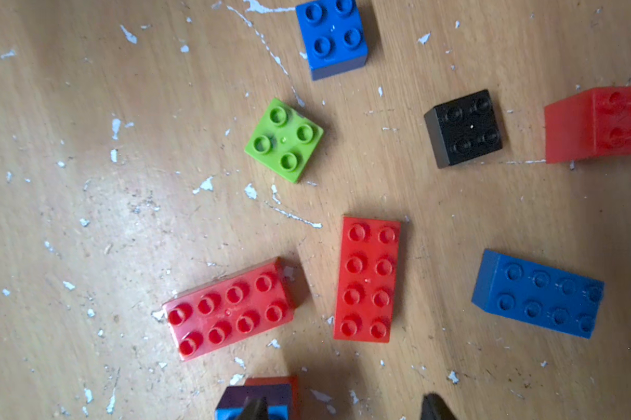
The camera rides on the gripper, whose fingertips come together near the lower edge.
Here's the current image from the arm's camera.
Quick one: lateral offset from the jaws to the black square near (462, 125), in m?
Right: 0.07 m.
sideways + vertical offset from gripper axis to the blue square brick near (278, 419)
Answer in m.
Left: 0.03 m and down: 0.05 m.
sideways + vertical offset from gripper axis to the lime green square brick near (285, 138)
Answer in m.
Left: 0.03 m and up: 0.04 m.
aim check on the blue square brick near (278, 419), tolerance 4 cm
No.
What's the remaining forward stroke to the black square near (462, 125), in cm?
~12 cm.
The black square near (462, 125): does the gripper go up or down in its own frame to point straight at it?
Up.
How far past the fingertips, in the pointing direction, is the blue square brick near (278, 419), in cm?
~4 cm.
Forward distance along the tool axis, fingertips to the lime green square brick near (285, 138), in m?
~0.12 m.
